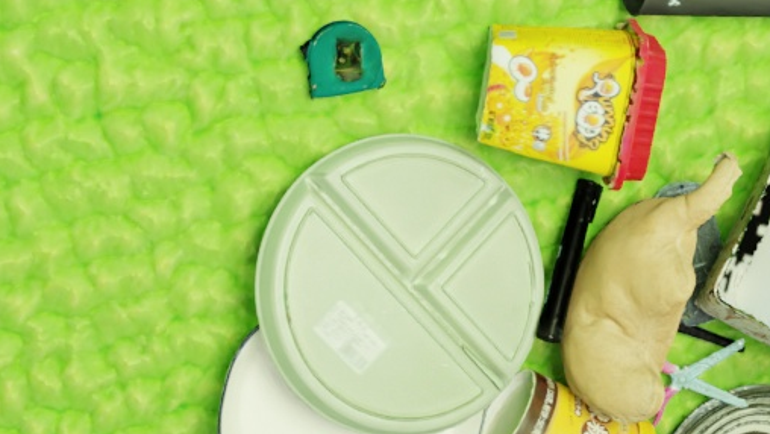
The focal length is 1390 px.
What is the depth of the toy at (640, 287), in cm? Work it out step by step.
Endpoints: (723, 153), (633, 422)
Physical size ≈ 21.7 cm
Size in the image = √((723 - 633)² + (422 - 153)²) = 284 px
Depth = focal length × physical size / size in the image = 1390 × 21.7 / 284 = 106.2 cm
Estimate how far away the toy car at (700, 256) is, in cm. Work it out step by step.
Endpoints: (680, 181), (708, 323)
Physical size ≈ 11.8 cm
Size in the image = √((708 - 680)² + (323 - 181)²) = 145 px
Depth = focal length × physical size / size in the image = 1390 × 11.8 / 145 = 113.1 cm
